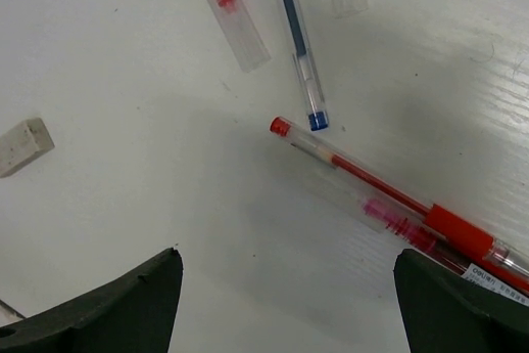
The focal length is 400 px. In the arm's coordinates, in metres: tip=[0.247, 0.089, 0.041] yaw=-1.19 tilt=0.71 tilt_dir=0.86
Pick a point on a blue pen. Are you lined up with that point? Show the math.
Blue pen: pixel (298, 42)
Spot straight below the gripper: (330, 218)
Error right in the image ~ -0.014 m
Error up in the image ~ 0.082 m
Image right, in the arm's axes = (cos(yaw), sin(yaw)) = (cos(-1.19), sin(-1.19)) = (0.372, -0.928)
Image up, in the arm's axes = (-sin(yaw), cos(yaw)) = (0.928, 0.372)
Move = error right * image right + error up * image up = -0.014 * (0.372, -0.928) + 0.082 * (0.928, 0.372) = (0.071, 0.043) m
New position = tip + move = (0.247, 0.089) + (0.071, 0.043) = (0.318, 0.132) m
Length of the move = sqrt(0.071**2 + 0.043**2) = 0.083 m
Lined up (within 0.02 m)? 0.083 >= 0.02, so no
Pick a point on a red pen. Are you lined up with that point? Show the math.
Red pen: pixel (421, 211)
Spot straight below the gripper: (330, 218)
Error right in the image ~ 0.042 m
Error up in the image ~ 0.009 m
Image right, in the arm's axes = (cos(yaw), sin(yaw)) = (cos(-1.19), sin(-1.19)) = (0.372, -0.928)
Image up, in the arm's axes = (-sin(yaw), cos(yaw)) = (0.928, 0.372)
Move = error right * image right + error up * image up = 0.042 * (0.372, -0.928) + 0.009 * (0.928, 0.372) = (0.024, -0.036) m
New position = tip + move = (0.247, 0.089) + (0.024, -0.036) = (0.271, 0.053) m
Length of the move = sqrt(0.024**2 + (-0.036)**2) = 0.043 m
Lined up (within 0.02 m)? 0.043 >= 0.02, so no
